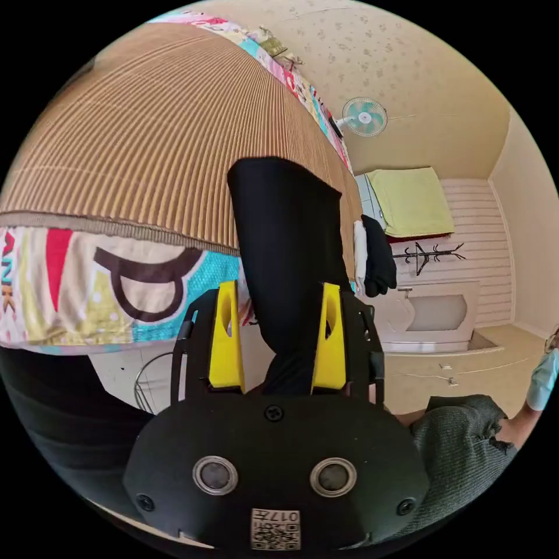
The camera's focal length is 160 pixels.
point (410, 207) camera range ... 5.6 feet
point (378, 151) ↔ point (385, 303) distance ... 7.5 feet
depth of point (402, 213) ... 5.8 feet
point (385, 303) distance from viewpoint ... 7.8 feet
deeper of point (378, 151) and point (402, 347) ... point (402, 347)
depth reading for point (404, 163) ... 5.2 feet
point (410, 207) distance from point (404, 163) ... 2.3 feet
